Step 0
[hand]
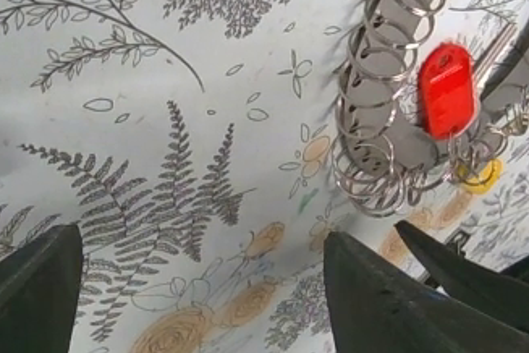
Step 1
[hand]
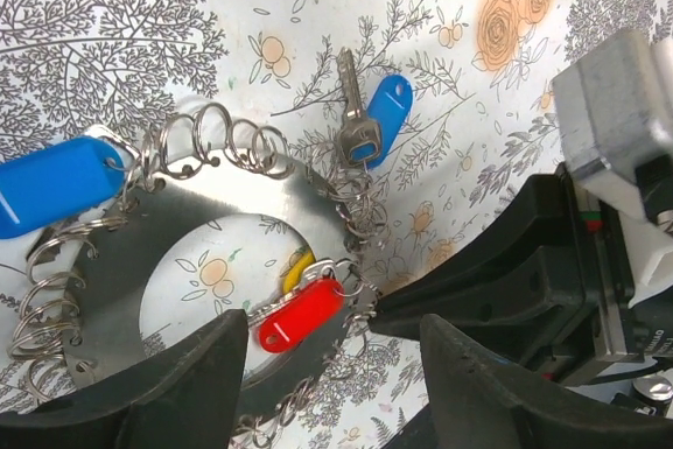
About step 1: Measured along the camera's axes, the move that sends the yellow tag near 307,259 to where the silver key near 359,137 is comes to 2.6 centimeters to the right, 5.8 centimeters up and 0.9 centimeters back.
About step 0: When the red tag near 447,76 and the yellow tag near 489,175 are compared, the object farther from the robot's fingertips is the yellow tag.
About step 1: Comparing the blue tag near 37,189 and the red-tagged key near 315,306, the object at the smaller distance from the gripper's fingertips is the red-tagged key.
